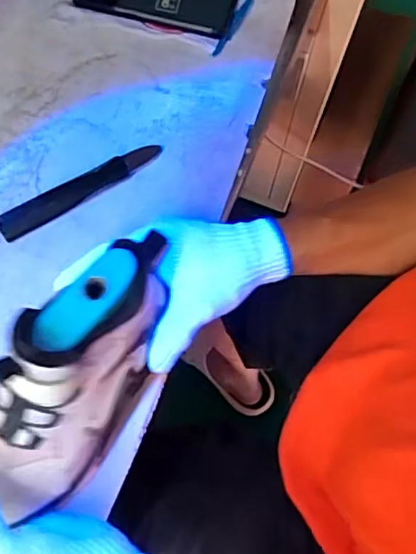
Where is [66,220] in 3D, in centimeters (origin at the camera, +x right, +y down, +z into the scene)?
(-13.5, -5.3, 54.3)

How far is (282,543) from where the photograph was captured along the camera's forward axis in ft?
1.863

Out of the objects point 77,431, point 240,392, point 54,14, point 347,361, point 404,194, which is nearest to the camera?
point 77,431

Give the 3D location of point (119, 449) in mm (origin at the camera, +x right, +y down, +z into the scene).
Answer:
(-76, 149, 483)

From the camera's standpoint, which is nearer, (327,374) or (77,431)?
(77,431)

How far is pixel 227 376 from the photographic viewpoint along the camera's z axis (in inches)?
43.80

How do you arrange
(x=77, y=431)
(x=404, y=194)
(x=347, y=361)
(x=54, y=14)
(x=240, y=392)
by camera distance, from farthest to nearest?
(x=240, y=392)
(x=54, y=14)
(x=347, y=361)
(x=404, y=194)
(x=77, y=431)

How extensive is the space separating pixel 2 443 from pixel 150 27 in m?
0.431

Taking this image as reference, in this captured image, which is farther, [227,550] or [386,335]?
[227,550]

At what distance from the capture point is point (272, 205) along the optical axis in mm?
1247

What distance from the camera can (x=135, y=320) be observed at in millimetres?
411

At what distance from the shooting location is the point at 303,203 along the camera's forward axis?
1285mm

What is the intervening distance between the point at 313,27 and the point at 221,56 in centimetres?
19.9

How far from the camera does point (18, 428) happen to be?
404 mm

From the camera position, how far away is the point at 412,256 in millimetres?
497

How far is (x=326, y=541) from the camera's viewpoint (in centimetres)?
54.1

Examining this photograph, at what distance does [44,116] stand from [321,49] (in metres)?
0.392

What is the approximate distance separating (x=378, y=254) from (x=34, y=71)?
1.269 ft

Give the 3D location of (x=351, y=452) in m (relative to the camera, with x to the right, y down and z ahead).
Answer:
(0.127, 0.156, 0.500)

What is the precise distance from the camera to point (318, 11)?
71.5 cm

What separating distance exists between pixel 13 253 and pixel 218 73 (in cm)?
27.4

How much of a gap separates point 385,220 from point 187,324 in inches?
7.54

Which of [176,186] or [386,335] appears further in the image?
[176,186]
